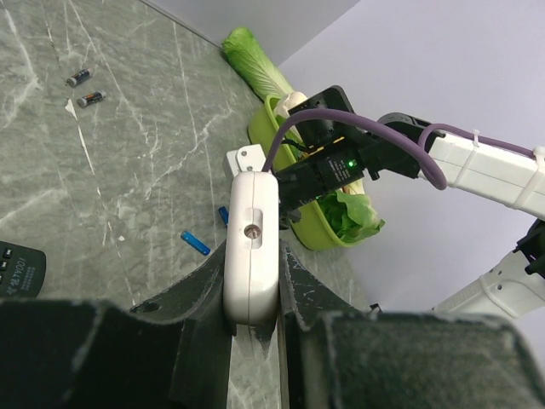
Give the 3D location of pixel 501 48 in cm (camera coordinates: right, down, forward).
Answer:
(48.9, -33.6, 69.9)

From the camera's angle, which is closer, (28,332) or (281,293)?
(28,332)

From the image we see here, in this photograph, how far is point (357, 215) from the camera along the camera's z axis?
2.035ft

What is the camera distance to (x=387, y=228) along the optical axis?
81.4 centimetres

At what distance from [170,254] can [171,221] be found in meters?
0.04

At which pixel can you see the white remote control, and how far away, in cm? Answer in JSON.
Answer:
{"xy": [253, 247], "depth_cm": 10.3}

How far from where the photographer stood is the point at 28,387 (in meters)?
0.03

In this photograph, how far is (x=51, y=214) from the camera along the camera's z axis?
30.3 cm

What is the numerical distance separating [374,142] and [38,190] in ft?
1.12

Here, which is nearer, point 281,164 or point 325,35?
point 281,164

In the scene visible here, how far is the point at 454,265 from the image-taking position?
0.74 meters

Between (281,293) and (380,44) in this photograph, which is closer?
(281,293)

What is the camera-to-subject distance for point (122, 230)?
1.163 feet

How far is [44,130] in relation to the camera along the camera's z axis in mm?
334

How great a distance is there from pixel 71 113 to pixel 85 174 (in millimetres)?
78

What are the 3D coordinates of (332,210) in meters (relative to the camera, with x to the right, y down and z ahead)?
(0.116, 0.008, 0.634)

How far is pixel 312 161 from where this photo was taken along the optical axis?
0.42 m
